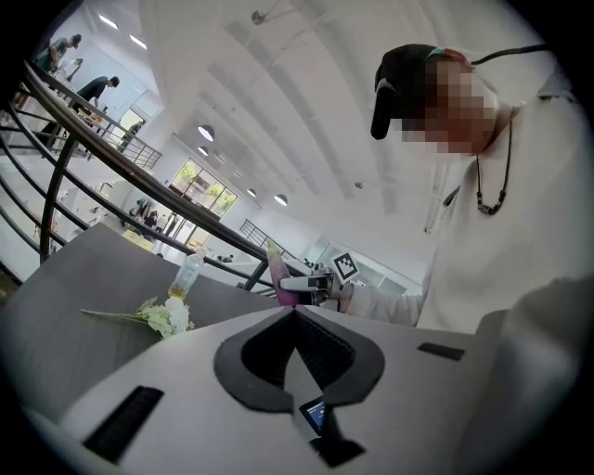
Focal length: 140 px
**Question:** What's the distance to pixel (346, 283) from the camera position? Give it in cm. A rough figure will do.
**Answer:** 30 centimetres

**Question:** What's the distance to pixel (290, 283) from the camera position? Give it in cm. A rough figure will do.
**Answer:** 28 centimetres

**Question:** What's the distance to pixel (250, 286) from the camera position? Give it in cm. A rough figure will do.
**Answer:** 102 centimetres

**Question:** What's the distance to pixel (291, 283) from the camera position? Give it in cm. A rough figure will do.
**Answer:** 28 centimetres

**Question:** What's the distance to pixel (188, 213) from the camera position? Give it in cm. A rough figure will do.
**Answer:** 59 centimetres

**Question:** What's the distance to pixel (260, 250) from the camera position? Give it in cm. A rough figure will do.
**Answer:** 93 centimetres

